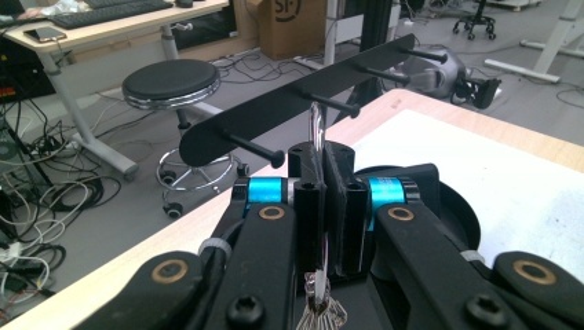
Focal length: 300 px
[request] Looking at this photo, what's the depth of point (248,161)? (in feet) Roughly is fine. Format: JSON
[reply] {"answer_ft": 5}
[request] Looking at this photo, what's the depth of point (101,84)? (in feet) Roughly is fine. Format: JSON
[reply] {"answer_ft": 5}
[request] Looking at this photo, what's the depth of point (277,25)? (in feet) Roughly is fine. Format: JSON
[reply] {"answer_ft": 7}
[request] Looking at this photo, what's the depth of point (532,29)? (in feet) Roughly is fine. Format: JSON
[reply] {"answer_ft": 10}
